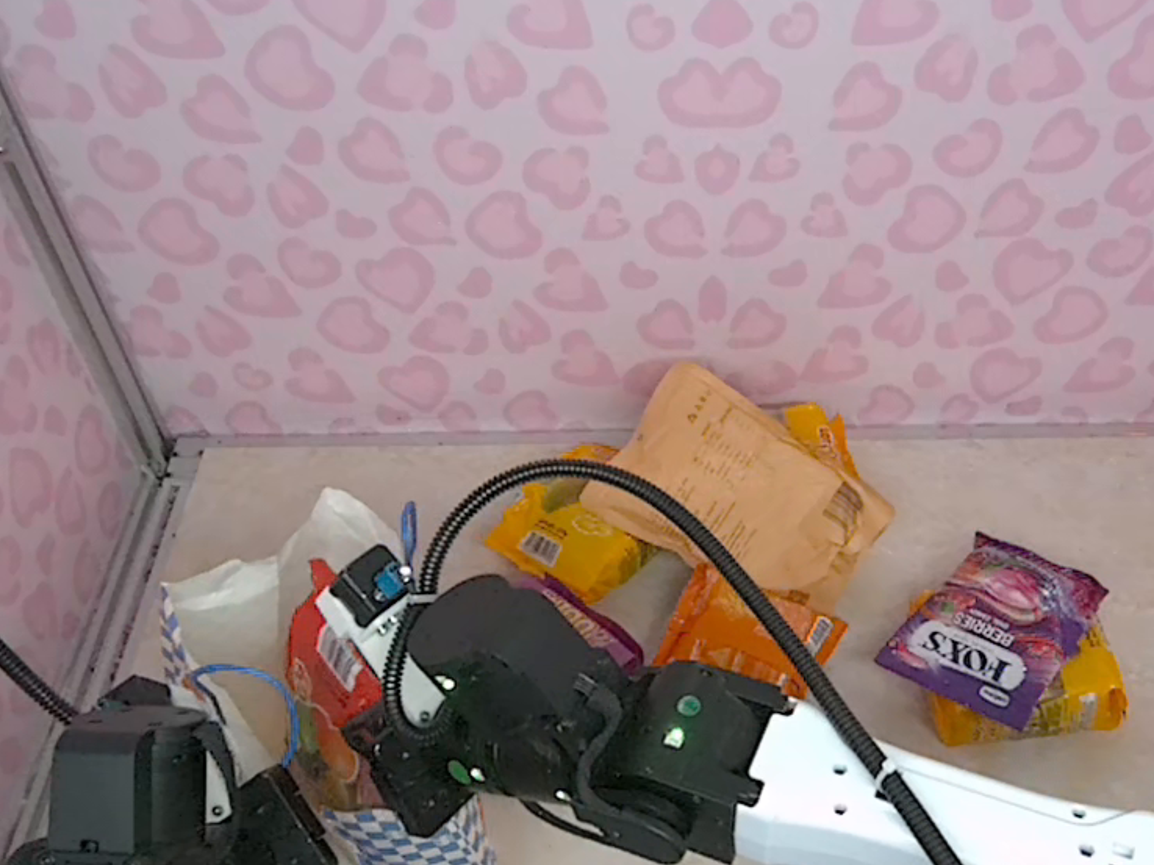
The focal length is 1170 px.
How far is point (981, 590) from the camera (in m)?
1.003
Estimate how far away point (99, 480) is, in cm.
117.9
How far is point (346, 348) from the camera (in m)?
1.168
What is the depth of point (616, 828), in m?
0.522
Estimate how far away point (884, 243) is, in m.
1.095
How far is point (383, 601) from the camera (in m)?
0.604
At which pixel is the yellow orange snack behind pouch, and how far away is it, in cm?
(809, 415), 119.8 cm
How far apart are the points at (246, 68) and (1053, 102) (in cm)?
66.9
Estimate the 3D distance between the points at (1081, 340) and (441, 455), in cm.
66.4
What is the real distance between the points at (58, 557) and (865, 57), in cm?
85.5
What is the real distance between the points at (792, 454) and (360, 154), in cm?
46.3
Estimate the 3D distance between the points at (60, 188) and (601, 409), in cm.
52.7
